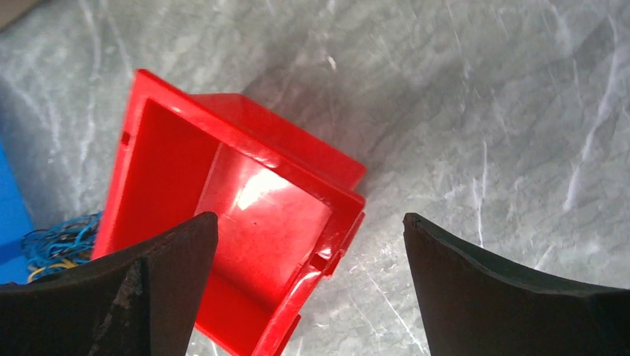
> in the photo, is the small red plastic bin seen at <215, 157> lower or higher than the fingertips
In the photo, the small red plastic bin seen at <215, 157> appears higher than the fingertips.
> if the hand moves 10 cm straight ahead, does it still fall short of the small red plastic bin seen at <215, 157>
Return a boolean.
false
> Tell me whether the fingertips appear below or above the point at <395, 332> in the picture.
The fingertips appear above the point at <395, 332> in the picture.
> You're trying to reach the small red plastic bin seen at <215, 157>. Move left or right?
Left, judging by the image.
